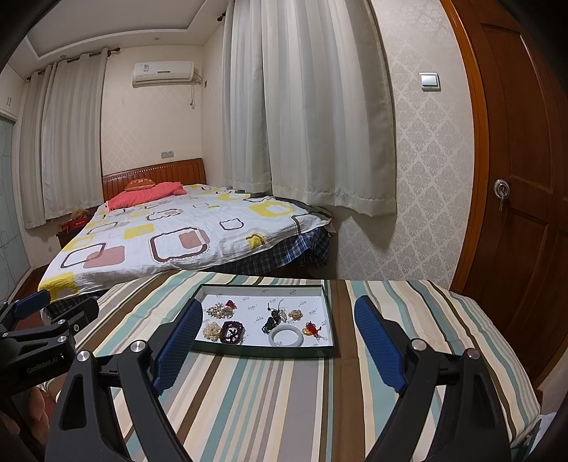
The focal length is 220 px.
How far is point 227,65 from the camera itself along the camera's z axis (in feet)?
4.686

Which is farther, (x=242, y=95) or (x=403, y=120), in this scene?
(x=242, y=95)

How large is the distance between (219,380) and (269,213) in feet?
3.136

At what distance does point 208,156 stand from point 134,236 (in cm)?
201.9

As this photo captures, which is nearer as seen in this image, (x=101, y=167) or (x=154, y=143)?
(x=101, y=167)

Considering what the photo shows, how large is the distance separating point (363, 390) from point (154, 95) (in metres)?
3.310

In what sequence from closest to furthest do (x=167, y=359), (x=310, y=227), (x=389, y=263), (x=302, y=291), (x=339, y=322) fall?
1. (x=167, y=359)
2. (x=339, y=322)
3. (x=302, y=291)
4. (x=389, y=263)
5. (x=310, y=227)

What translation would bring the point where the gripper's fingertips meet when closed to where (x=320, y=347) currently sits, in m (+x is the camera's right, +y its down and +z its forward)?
(0.078, 0.149, 0.226)

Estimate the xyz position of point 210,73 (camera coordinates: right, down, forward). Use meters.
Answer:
(-0.837, -2.164, 2.030)

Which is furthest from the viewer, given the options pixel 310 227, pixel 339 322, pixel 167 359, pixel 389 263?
pixel 310 227

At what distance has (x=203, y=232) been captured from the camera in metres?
0.972

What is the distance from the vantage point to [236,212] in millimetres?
1197

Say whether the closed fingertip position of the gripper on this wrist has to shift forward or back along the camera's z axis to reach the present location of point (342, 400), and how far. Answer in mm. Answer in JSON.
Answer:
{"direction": "forward", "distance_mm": 146}

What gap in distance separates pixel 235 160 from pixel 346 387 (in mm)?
1696

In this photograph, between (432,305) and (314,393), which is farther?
(432,305)

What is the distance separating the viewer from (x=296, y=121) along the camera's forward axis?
1.034 metres

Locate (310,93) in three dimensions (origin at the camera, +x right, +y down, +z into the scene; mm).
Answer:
(171, -768, 910)

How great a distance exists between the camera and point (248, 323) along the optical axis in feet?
1.548

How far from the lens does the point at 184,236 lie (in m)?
0.917

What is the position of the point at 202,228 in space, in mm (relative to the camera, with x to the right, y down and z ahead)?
(-356, -73, 997)

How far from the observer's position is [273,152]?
1.334 metres

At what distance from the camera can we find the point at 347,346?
0.387 metres

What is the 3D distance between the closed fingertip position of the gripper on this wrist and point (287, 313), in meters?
0.395

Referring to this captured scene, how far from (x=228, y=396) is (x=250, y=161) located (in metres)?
1.438

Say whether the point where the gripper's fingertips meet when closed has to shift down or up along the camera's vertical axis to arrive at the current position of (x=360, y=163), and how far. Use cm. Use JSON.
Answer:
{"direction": "up", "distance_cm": 38.0}

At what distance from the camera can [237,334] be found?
0.431 m

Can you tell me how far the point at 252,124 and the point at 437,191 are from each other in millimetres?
1218
